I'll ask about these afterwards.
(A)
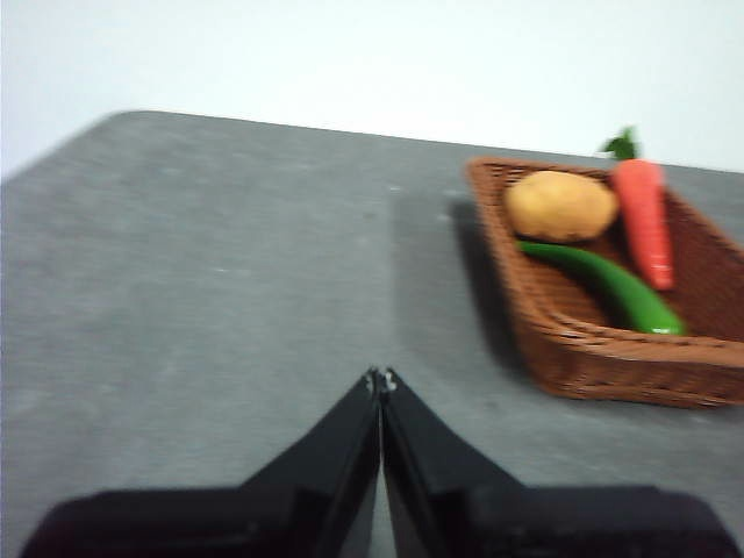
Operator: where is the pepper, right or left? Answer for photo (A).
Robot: right
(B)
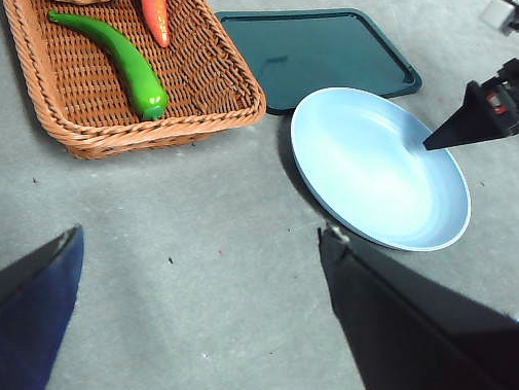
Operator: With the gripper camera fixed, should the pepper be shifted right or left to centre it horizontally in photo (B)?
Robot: right
